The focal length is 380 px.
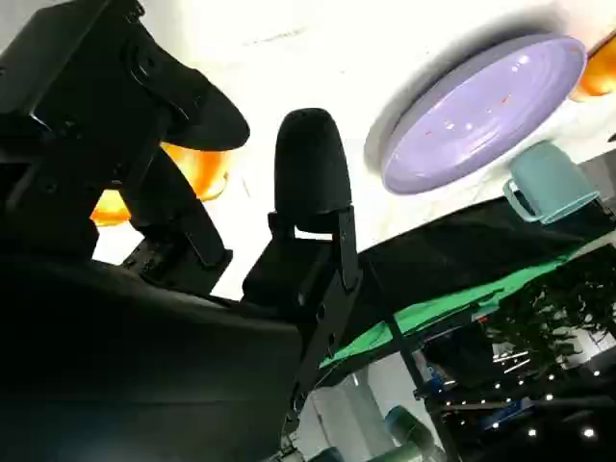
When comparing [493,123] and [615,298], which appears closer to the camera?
[493,123]

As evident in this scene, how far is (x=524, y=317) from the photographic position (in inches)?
156.14

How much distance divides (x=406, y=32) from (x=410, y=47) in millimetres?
15

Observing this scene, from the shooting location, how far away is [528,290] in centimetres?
402.8

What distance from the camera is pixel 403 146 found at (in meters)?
0.353

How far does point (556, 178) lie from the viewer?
0.488m

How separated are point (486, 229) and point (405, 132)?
83.5 cm

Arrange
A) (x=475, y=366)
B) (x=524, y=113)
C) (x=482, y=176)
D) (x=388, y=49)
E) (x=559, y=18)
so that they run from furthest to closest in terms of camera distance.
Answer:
(x=475, y=366) → (x=482, y=176) → (x=524, y=113) → (x=559, y=18) → (x=388, y=49)

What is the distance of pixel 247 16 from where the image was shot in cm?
18.7

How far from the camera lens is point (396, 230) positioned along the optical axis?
23.69 inches

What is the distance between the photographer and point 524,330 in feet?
12.868

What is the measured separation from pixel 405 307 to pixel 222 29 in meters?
0.847

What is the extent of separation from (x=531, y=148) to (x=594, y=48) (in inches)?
6.89

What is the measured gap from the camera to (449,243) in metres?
1.007

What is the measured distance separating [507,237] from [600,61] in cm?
74.3

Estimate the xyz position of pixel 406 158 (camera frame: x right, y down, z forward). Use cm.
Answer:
(9.8, -7.6, 37.4)

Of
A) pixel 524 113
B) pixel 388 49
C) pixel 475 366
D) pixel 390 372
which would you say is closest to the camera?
pixel 388 49

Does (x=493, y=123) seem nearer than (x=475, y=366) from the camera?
Yes

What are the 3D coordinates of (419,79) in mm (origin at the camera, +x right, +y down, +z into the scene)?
(84, -118, 284)

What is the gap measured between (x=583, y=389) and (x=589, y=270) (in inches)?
81.79

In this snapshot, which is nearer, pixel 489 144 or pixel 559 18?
pixel 559 18

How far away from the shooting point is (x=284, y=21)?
0.197m

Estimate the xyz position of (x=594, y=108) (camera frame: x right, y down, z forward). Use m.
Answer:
(0.367, -0.163, 0.479)
